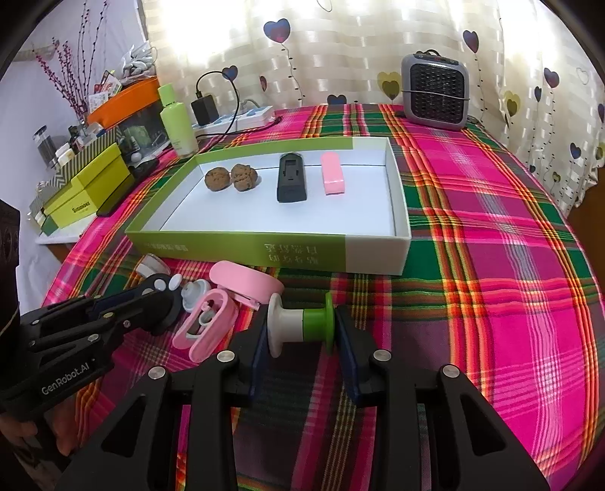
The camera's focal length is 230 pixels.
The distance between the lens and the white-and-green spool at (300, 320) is 105 mm.
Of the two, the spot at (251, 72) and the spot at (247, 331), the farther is the spot at (251, 72).
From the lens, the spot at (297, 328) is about 104 mm away.
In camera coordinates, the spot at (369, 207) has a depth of 190 mm.
